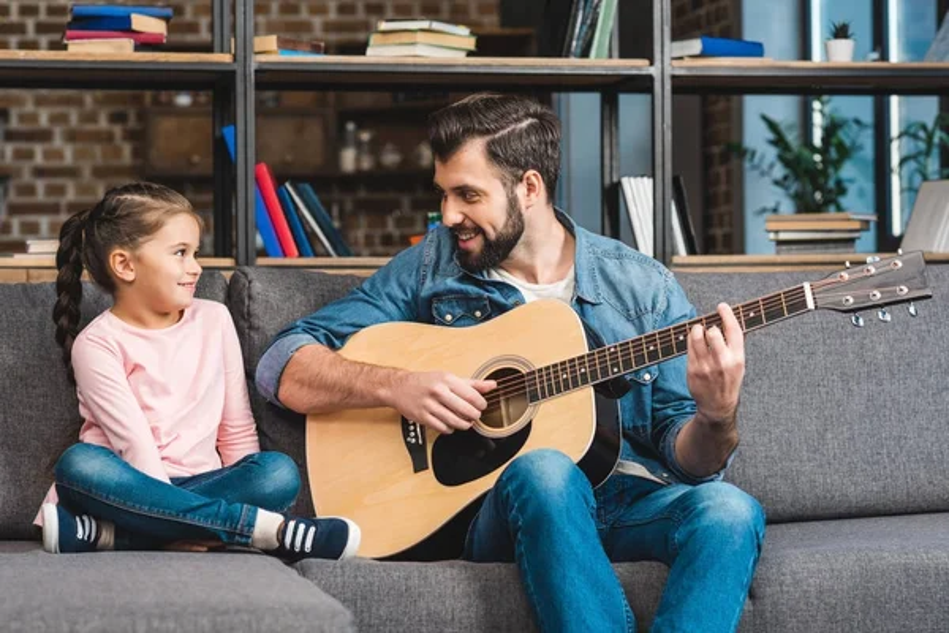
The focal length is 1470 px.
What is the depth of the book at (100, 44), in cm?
312.1
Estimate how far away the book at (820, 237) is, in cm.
341.2
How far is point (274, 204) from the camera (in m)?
3.250
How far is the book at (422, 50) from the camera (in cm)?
319.3
